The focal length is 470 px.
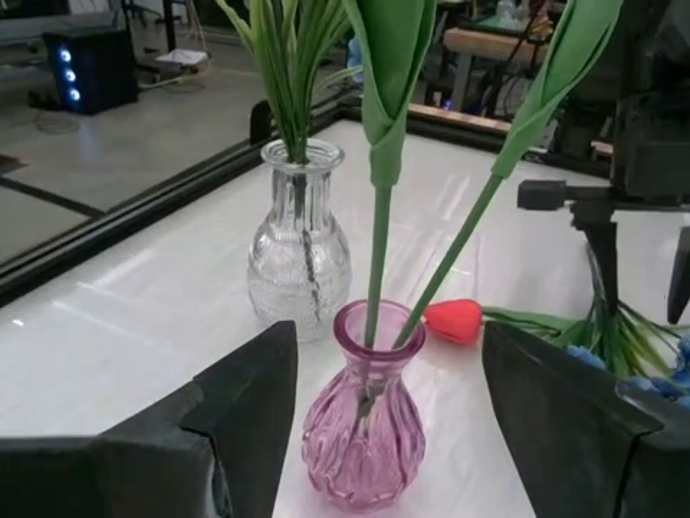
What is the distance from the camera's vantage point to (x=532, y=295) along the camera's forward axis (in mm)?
411

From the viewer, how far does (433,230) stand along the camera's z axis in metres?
0.494

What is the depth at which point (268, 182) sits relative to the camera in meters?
0.558

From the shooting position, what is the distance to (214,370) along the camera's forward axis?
0.259 feet

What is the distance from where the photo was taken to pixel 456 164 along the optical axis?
0.657 meters

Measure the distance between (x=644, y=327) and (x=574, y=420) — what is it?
14.89 inches

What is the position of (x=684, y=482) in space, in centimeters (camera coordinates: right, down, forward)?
(3.8, 2.5, 5.0)

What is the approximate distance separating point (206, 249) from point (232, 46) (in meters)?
5.110

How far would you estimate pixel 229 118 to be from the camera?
3.215 m

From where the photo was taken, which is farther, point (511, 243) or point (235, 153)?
point (235, 153)

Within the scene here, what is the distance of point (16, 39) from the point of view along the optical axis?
2747 millimetres

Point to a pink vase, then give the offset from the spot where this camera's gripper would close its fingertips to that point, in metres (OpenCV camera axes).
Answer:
(365, 422), offset (-0.002, 0.051, 0.093)

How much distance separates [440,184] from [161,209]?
0.332 meters

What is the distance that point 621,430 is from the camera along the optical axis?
0.198ft

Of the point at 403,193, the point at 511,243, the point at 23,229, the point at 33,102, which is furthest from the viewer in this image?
the point at 33,102

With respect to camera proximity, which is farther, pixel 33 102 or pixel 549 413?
pixel 33 102

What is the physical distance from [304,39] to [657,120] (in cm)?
21.4

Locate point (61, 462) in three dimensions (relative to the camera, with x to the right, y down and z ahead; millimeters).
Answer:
(-22, 16, 35)
